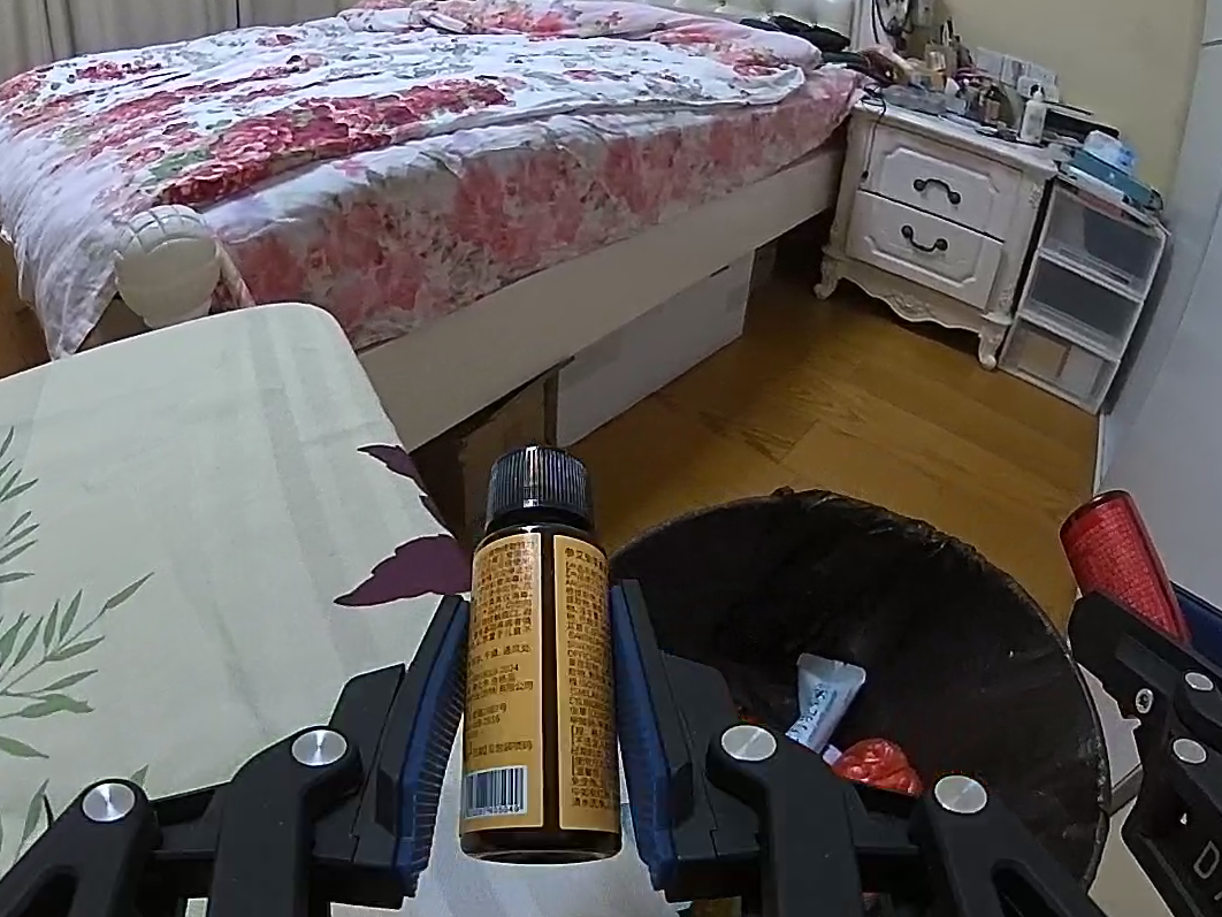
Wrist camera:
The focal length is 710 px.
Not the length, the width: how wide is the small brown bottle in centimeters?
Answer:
2.2
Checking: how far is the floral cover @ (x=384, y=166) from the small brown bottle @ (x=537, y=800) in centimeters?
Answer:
69.5
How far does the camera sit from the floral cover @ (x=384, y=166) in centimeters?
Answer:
67.8
